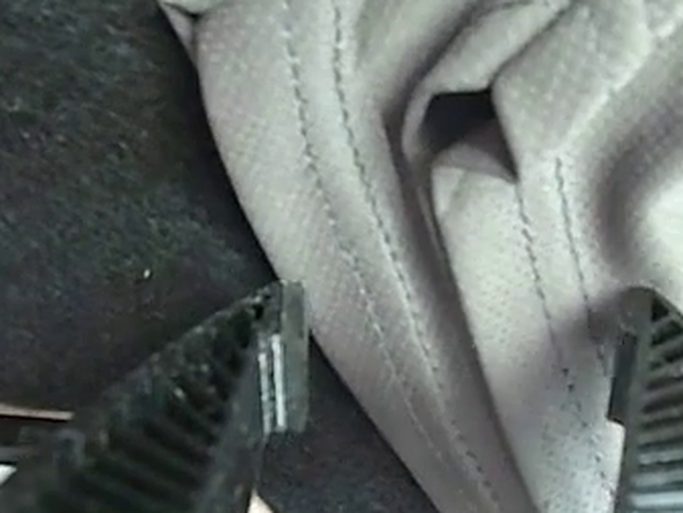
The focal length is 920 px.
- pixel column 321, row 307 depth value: 14 centimetres
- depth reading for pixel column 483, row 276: 13 centimetres
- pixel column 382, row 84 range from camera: 12 centimetres
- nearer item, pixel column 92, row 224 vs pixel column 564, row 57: pixel column 564, row 57
